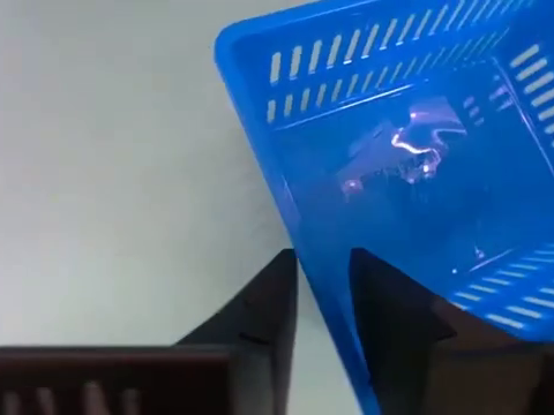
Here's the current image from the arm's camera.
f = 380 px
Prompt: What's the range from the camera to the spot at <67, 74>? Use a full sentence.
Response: The picture puts the spot at <67, 74> at a depth of 14.2cm.

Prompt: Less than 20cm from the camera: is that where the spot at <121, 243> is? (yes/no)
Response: Yes

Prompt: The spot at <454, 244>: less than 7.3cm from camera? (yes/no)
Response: No

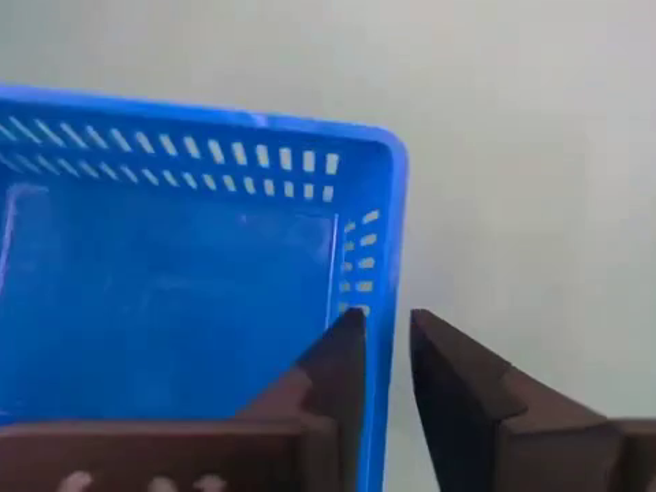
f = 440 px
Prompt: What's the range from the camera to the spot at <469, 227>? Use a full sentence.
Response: The picture puts the spot at <469, 227> at a depth of 18.3cm.

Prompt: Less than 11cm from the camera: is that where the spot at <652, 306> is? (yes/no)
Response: No

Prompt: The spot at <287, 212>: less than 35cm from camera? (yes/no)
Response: Yes

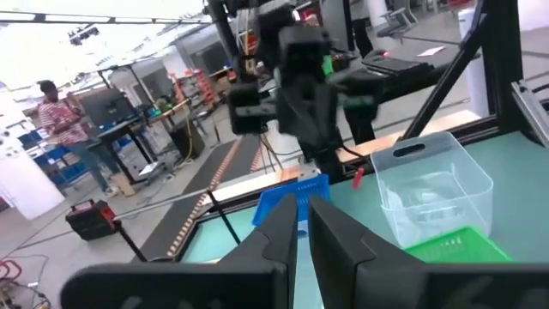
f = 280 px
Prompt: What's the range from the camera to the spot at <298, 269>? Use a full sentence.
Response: The picture puts the spot at <298, 269> at a depth of 45.8cm.

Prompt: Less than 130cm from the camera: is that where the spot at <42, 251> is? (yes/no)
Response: No

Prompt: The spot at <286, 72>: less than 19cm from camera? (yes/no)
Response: No

